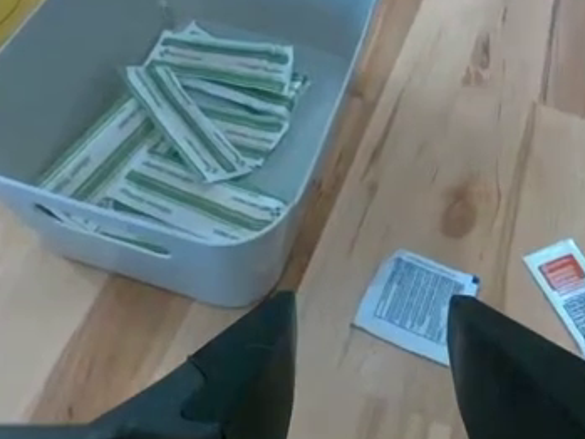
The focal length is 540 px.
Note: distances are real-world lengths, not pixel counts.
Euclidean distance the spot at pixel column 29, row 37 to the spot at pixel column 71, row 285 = 11 cm
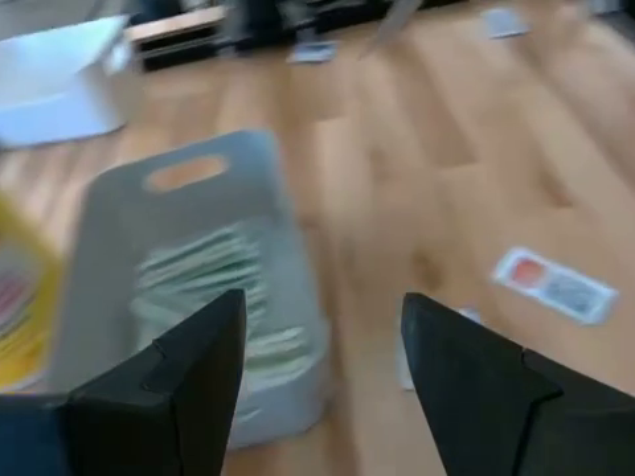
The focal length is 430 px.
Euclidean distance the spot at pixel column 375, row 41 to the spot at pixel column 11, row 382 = 51 cm
